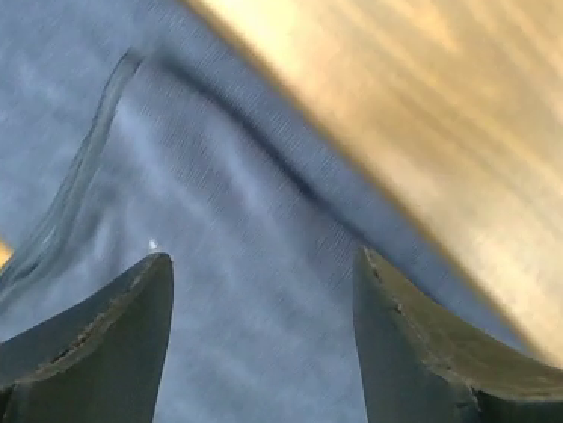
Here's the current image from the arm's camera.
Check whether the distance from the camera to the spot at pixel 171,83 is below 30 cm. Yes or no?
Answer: yes
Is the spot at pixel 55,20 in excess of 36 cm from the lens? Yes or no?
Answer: no
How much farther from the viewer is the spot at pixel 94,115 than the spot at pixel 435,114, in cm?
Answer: 4.1 cm
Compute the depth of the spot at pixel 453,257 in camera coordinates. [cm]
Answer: 19.5 cm
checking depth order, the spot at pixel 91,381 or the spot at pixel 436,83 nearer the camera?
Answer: the spot at pixel 91,381
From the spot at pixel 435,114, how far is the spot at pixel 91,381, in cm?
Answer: 13.0 cm
